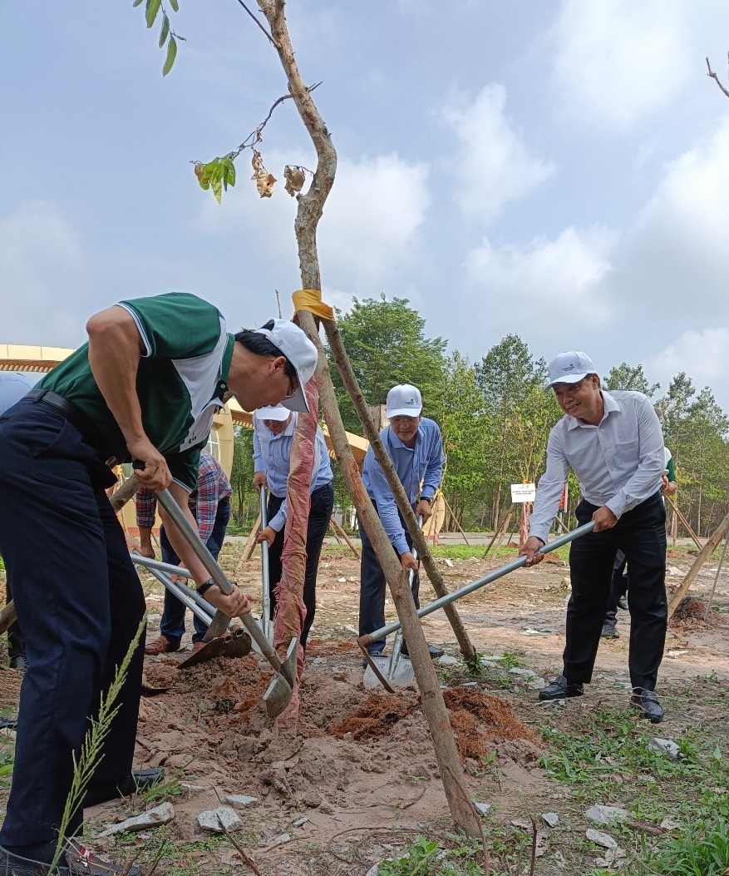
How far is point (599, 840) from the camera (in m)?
2.506
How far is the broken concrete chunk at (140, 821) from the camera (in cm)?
249.4
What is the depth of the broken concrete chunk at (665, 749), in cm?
343.0
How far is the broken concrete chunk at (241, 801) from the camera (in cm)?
273.2
